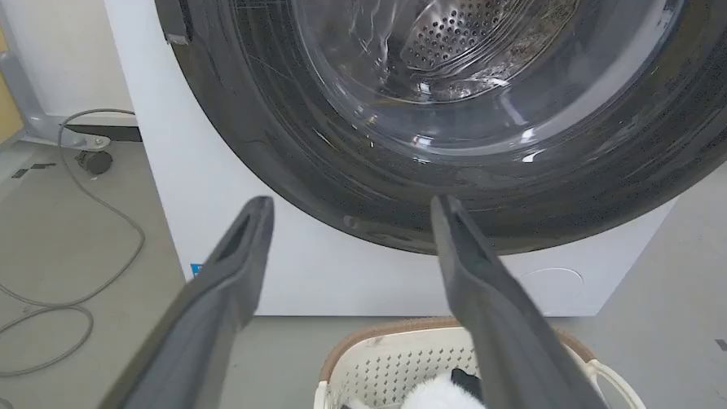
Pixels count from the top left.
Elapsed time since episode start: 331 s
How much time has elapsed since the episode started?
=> 331 seconds
i need the depth for the washing machine door located at (249, 103)
Give it in centimeters. Tell me briefly.
=> Close to 33.2 centimetres.
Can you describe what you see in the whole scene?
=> I see the front of a white washing machine with a large, round, dark-rimmed door, and my two grey gripper fingers reaching toward it. Below it on the grey floor is a light-coloured basket with a brown rim, holding something white and fluffy and something black. A grey cable lies in loops on the floor to the left.
How far into the scene is point (673, 0), counting from the camera? Give it in centimeters. Tell me briefly.
=> About 33.6 centimetres from the camera.
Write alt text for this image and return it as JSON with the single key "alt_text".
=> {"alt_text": "Two grey gripper fingers in front of a white front-loading washing machine, with a laundry basket on the floor below."}
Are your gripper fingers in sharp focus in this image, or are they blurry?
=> They are blurry.
